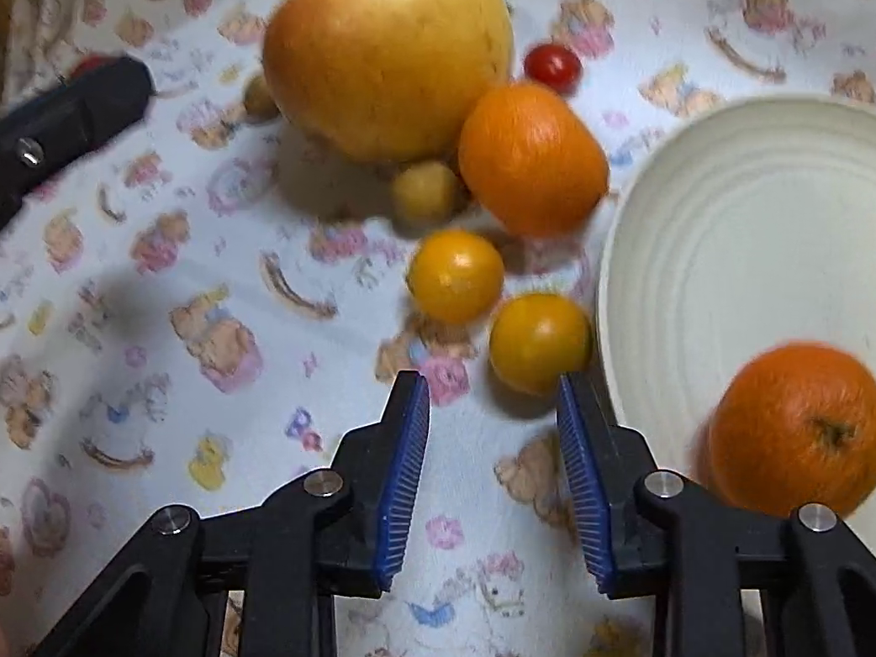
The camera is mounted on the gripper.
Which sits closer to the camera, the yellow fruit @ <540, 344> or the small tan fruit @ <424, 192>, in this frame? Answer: The yellow fruit is in front.
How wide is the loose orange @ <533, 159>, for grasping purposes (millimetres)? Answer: Approximately 49 mm.
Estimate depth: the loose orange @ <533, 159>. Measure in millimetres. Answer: I'd estimate 146 mm.
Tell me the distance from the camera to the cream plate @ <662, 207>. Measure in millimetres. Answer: It's roughly 156 mm from the lens.
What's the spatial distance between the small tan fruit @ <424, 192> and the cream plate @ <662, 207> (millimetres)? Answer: Roughly 77 mm.
